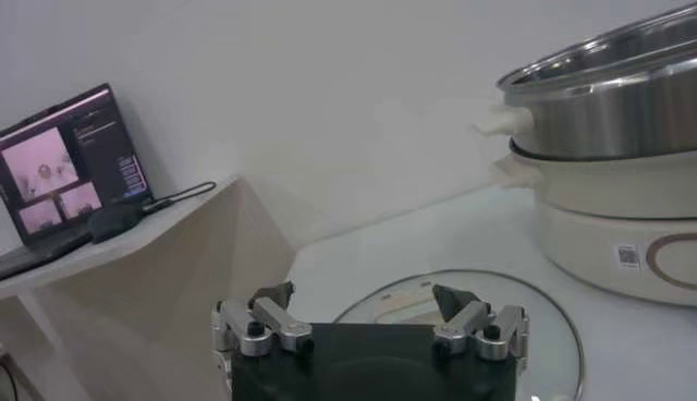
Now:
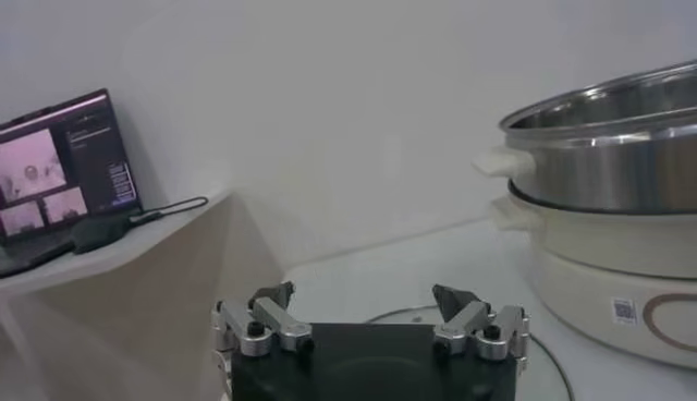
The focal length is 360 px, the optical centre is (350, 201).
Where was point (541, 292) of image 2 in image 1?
[547, 248]
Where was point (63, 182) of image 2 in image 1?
[76, 178]
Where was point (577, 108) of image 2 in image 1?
[576, 63]
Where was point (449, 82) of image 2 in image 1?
[446, 49]
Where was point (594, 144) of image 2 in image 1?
[592, 91]
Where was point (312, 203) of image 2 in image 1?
[318, 181]
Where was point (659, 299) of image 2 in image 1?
[662, 241]
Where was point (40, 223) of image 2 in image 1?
[58, 220]
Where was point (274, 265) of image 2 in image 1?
[285, 244]
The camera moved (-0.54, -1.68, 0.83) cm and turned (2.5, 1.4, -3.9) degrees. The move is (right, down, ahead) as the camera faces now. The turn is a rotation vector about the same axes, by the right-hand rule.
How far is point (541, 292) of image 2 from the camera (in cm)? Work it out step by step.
In image 1: (547, 248)
Lens distortion: small
Corrected for the turn = (547, 248) rotated by (-2.5, -1.4, 3.9) degrees = (533, 276)
Disparity in y = 276 − 292 = -16 px
Pixels from centre = 276 − 201 = 75 px
Depth = (focal length × move down − pixels from centre × move ahead) ÷ disparity = (360 × (-1.68) − 75 × 0.83) ÷ (-16) = (-604.8 − 62.25) ÷ (-16) = -667.05 ÷ (-16) = 41.7 cm
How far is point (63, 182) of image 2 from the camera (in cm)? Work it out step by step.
In image 1: (76, 178)
Lens distortion: small
Corrected for the turn = (76, 178) rotated by (-2.5, -1.4, 3.9) degrees = (64, 174)
Disparity in y = 174 − 182 = -8 px, too small to triangulate
Estimated depth ≈ 74.8 cm
